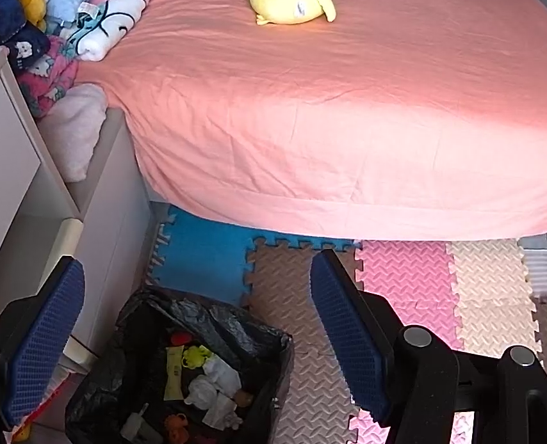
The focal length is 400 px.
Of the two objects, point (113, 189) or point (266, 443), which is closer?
point (266, 443)

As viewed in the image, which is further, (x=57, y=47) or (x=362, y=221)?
(x=362, y=221)

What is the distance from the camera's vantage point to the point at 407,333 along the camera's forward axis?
8.9 centimetres

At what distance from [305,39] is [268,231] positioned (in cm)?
52.2

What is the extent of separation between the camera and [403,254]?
106.9cm

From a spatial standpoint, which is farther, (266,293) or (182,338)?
(266,293)

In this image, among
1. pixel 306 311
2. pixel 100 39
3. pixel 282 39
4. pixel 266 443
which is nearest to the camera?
pixel 266 443

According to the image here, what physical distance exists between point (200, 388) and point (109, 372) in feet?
0.74

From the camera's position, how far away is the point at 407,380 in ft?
0.27

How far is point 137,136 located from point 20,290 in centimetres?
41.9

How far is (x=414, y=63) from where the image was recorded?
2.666 feet

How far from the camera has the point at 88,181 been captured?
0.64 meters

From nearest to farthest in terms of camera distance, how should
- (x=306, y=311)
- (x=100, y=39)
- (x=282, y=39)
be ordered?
(x=100, y=39), (x=282, y=39), (x=306, y=311)

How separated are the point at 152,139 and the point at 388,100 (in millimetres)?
498

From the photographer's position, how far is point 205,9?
0.90 m

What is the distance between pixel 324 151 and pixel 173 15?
513mm

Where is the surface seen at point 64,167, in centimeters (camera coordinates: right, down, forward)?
(-35.4, -8.7, 59.9)

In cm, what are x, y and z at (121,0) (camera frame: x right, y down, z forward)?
(-35.5, -53.3, 79.0)

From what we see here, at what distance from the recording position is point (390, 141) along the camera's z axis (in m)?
0.78

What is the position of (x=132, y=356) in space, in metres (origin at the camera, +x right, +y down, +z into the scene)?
(-0.268, 0.280, 0.727)

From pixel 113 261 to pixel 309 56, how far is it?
0.60 meters

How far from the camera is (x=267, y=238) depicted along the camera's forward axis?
108.3 centimetres

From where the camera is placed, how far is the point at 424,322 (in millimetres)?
957
